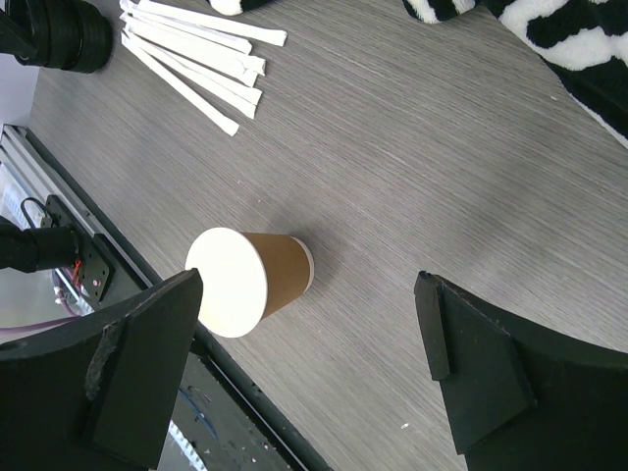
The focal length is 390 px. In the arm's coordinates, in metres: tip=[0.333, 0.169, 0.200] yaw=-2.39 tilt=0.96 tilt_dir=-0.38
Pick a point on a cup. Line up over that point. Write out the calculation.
Cup: pixel (280, 268)
Spot straight below the gripper: (431, 250)
Error right in the picture ≈ -0.103 m
Error up in the picture ≈ -0.016 m
Picture right, in the arm's axes = (cos(yaw), sin(yaw)) = (cos(-2.39), sin(-2.39)) = (-0.731, -0.683)
Picture up, in the arm's axes = (-sin(yaw), cos(yaw)) = (0.683, -0.731)
Move = error right * picture right + error up * picture up = -0.103 * (-0.731, -0.683) + (-0.016) * (0.683, -0.731) = (0.064, 0.082) m
Target = tip + move = (0.333, 0.169) + (0.064, 0.082) = (0.397, 0.251) m
Length of the move = sqrt(0.064^2 + 0.082^2) = 0.104 m
Lined up to begin with (within 0.02 m)? 0.104 >= 0.02, so no
